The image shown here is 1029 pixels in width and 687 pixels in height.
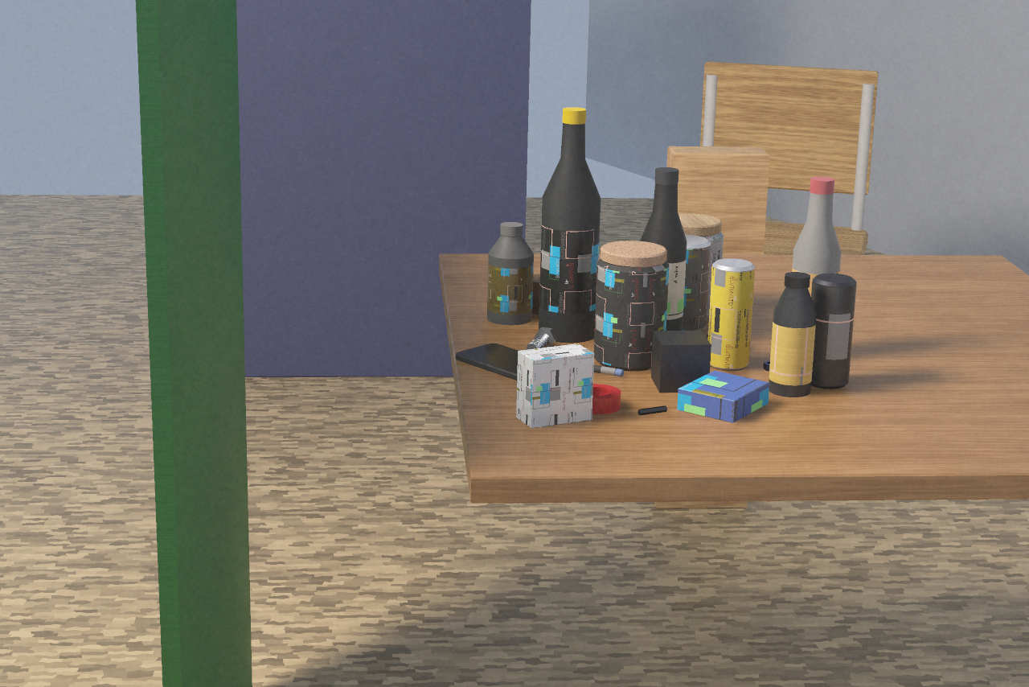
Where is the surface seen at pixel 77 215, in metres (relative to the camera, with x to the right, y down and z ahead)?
(-1.569, -0.460, 6.352)

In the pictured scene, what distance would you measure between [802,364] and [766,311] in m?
0.376

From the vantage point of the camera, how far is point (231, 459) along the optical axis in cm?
254.4

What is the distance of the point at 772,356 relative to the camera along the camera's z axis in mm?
2124

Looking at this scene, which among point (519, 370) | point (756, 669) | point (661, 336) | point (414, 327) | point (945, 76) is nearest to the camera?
point (519, 370)

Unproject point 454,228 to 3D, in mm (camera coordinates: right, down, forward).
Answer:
(-154, -296, 4542)

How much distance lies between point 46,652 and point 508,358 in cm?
132.3

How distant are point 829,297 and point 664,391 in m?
0.227

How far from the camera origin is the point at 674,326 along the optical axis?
7.523 ft

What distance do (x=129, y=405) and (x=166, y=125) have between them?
8.977 feet

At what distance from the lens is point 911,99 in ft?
19.222

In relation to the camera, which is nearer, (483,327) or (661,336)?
(661,336)

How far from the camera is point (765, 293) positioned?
8.450 ft

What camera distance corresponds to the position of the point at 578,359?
1.996 meters

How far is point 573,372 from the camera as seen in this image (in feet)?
6.555

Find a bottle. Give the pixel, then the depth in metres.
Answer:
(510, 277), 2.368 metres

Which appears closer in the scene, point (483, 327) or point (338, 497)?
point (483, 327)

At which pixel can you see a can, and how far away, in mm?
(731, 314), 2188 mm

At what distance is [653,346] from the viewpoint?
7.110 ft
